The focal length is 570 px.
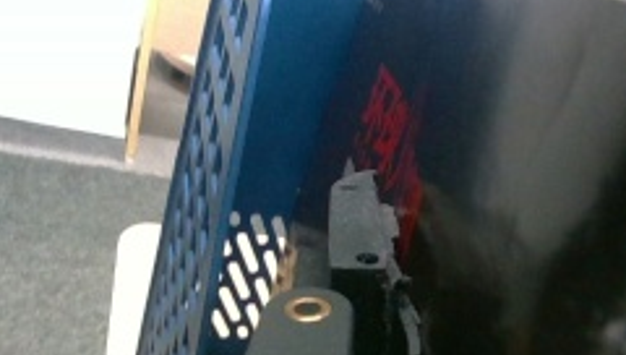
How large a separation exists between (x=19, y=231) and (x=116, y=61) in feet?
1.535

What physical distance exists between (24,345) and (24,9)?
0.759 m

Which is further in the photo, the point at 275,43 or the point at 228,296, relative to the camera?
the point at 228,296

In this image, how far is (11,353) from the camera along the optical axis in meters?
0.973

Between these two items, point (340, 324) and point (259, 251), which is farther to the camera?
point (259, 251)

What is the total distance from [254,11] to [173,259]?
0.119 meters

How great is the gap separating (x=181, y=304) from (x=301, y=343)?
14.0 cm

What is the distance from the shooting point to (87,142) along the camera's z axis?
1.507 metres

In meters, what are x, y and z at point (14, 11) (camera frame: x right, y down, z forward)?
(-0.671, -0.373, 1.312)

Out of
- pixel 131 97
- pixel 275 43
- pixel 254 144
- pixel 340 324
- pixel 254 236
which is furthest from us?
pixel 131 97

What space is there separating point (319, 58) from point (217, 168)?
0.083m

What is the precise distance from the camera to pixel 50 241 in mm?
1215

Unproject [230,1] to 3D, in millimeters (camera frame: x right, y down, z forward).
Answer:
(-25, -54, 178)

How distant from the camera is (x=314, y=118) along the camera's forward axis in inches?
9.69

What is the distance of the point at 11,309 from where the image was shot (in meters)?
1.049

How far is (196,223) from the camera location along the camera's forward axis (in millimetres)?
184

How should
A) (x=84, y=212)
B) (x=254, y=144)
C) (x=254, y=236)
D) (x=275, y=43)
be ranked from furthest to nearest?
1. (x=84, y=212)
2. (x=254, y=236)
3. (x=254, y=144)
4. (x=275, y=43)

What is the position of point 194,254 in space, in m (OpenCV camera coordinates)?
(-0.039, 0.025, 0.187)

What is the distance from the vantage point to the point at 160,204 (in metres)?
1.430

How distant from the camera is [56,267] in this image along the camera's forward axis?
116.1cm

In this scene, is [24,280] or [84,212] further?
[84,212]

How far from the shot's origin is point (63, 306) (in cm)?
108.5

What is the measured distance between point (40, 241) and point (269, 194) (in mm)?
1096
